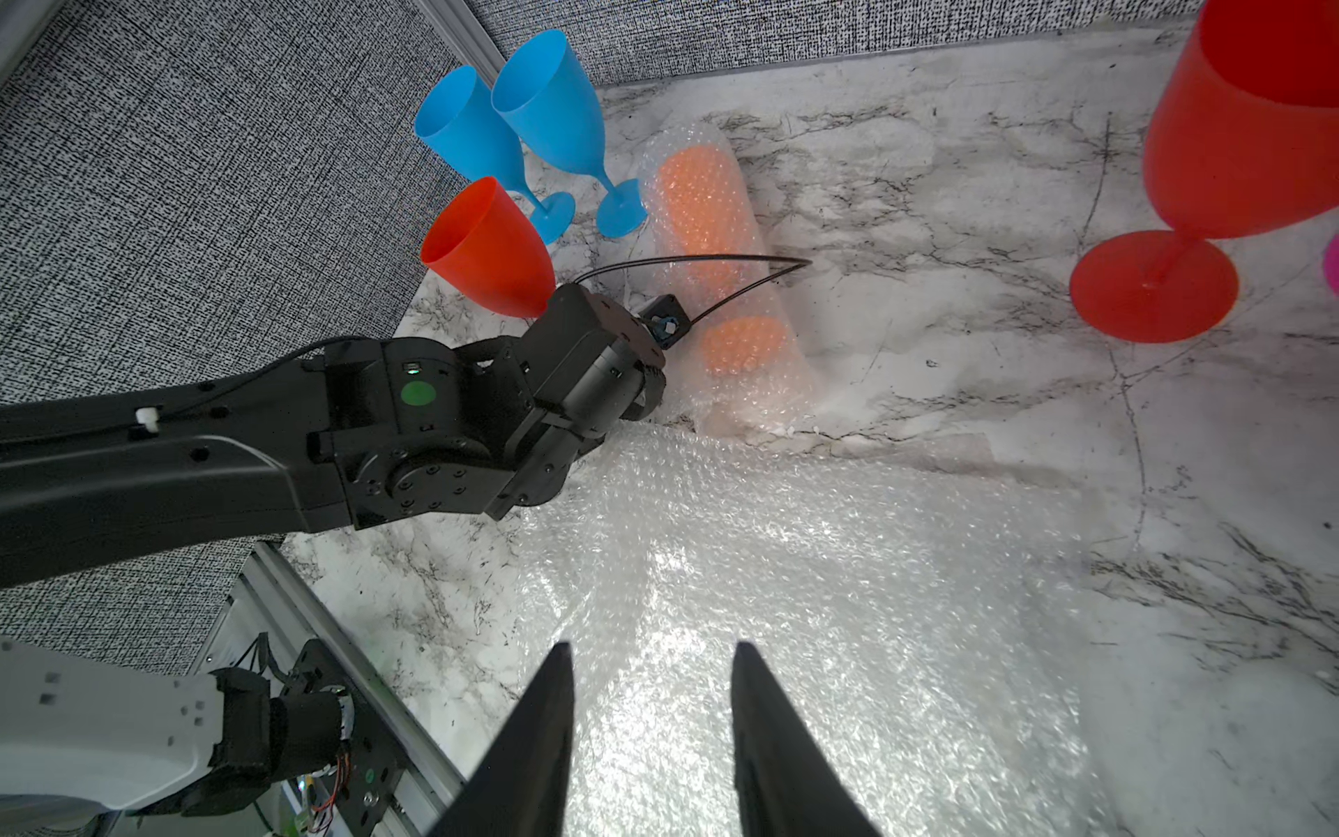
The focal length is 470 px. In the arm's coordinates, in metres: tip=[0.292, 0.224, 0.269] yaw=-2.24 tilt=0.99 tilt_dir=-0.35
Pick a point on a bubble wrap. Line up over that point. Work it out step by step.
Bubble wrap: pixel (881, 573)
Where the gripper would land: (825, 658)
Error right in the image ~ 0.042 m
Error up in the image ~ 0.046 m
Image right, in the arm's axes = (cos(yaw), sin(yaw)) = (cos(-2.24), sin(-2.24)) = (-0.620, -0.784)
Image up, in the arm's axes = (-sin(yaw), cos(yaw)) = (0.784, -0.620)
Move = error right * image right + error up * image up = 0.042 * (-0.620, -0.784) + 0.046 * (0.784, -0.620) = (0.010, -0.061) m
Goal = tip + move = (0.292, 0.224) + (0.010, -0.061) = (0.302, 0.163) m
Distance to move = sqrt(0.010**2 + (-0.061)**2) = 0.062 m
Lined up before the move (within 0.02 m)? 0.062 >= 0.02, so no
